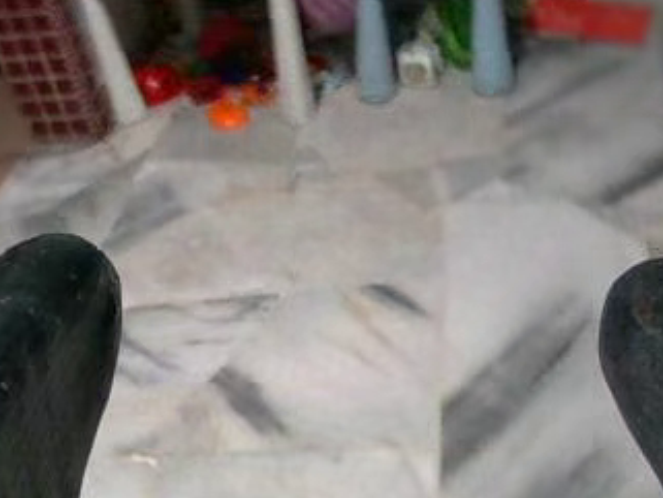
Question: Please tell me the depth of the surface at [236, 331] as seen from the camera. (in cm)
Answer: Estimated at 128.7 centimetres.

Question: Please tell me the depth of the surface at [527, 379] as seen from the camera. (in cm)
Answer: Estimated at 115.9 centimetres.

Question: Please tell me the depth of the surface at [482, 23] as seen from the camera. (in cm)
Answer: Estimated at 164.3 centimetres.

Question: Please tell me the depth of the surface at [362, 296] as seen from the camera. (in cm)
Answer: Estimated at 131.5 centimetres.

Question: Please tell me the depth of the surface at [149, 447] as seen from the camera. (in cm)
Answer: Estimated at 114.2 centimetres.

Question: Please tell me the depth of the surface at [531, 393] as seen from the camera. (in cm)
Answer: Estimated at 114.0 centimetres.

